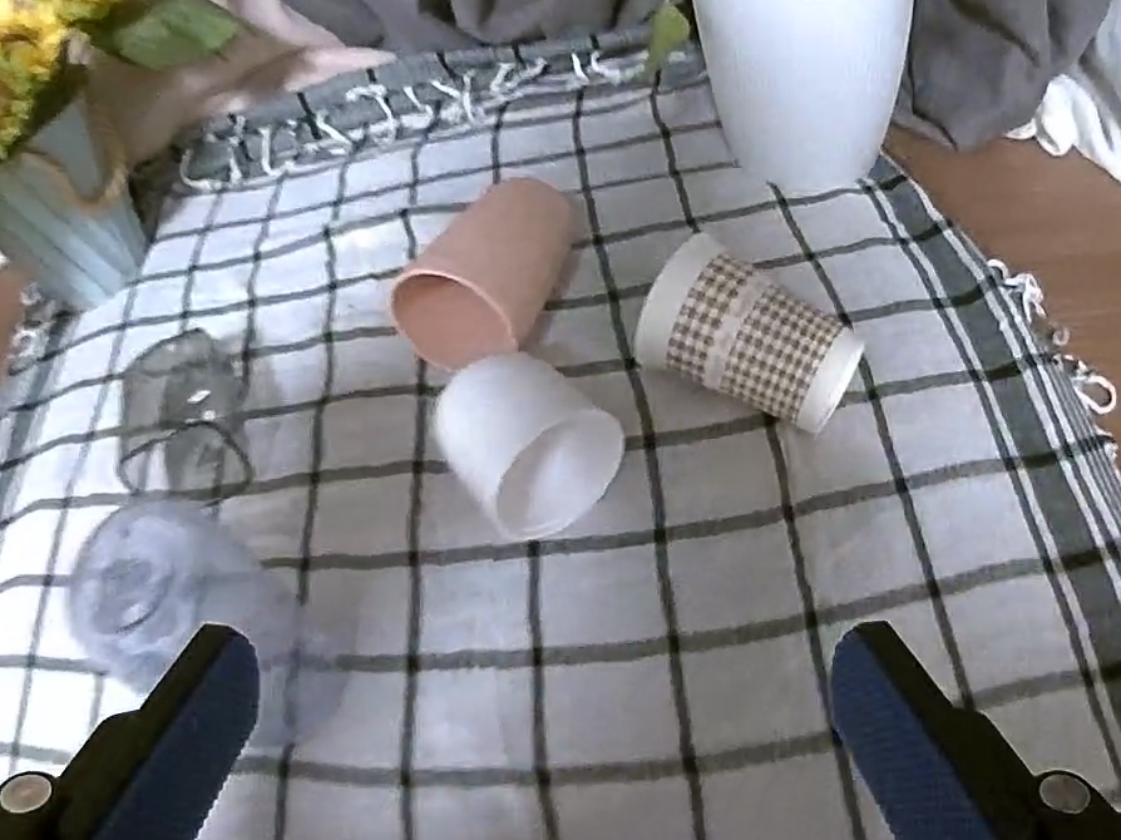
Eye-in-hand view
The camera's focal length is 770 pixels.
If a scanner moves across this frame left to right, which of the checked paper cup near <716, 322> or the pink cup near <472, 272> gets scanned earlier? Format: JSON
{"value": "the pink cup"}
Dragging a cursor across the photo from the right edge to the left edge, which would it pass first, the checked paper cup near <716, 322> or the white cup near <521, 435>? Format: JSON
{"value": "the checked paper cup"}
